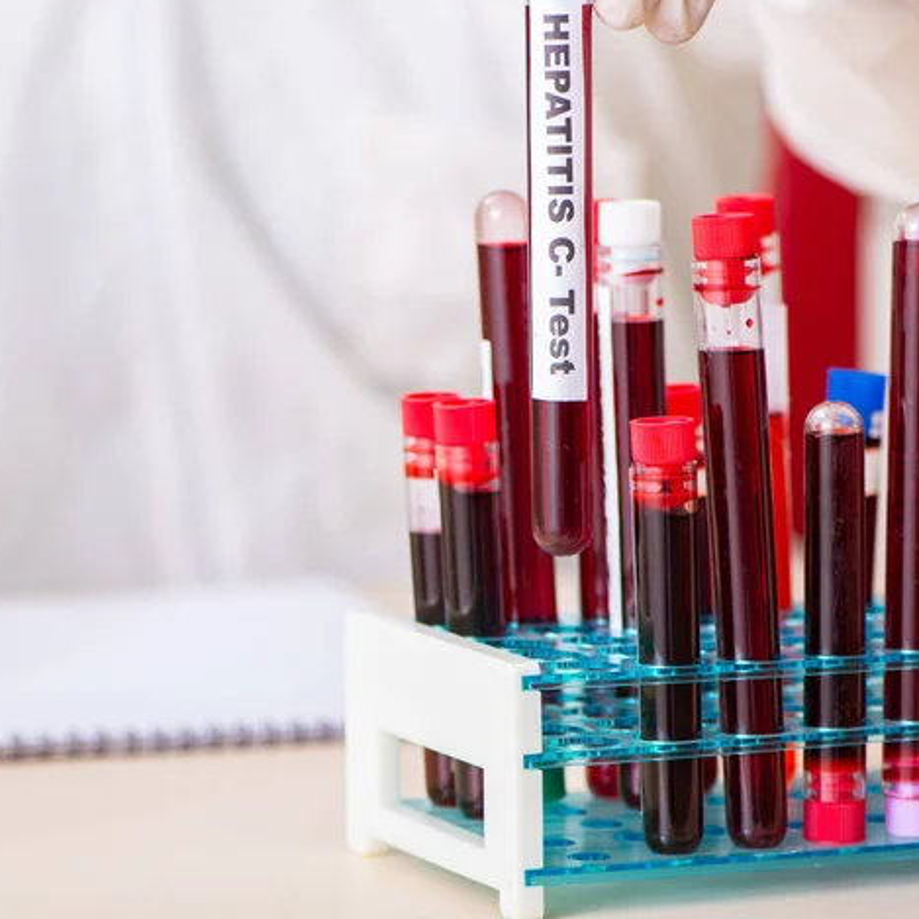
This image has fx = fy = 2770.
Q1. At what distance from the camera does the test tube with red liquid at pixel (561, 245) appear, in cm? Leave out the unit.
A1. 67.6

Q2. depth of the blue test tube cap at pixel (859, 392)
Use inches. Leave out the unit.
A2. 29.6

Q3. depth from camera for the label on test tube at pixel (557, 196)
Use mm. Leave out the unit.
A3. 675

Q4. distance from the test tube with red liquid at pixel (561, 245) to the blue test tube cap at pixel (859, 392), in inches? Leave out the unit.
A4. 4.7

